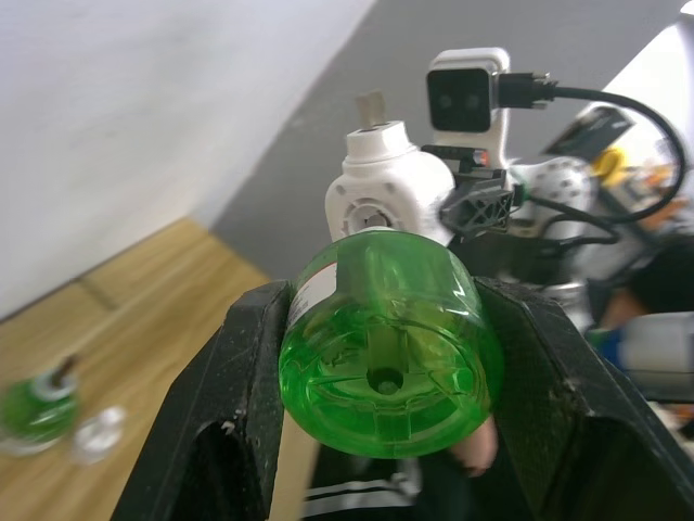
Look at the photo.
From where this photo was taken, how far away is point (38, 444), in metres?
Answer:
0.291 metres
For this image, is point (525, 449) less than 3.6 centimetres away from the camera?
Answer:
no
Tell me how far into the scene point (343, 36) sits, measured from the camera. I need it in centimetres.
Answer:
65.2 centimetres
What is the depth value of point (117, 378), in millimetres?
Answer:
374 millimetres
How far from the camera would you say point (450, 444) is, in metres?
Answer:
0.083 metres
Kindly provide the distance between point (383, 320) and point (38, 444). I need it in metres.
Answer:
0.327 metres
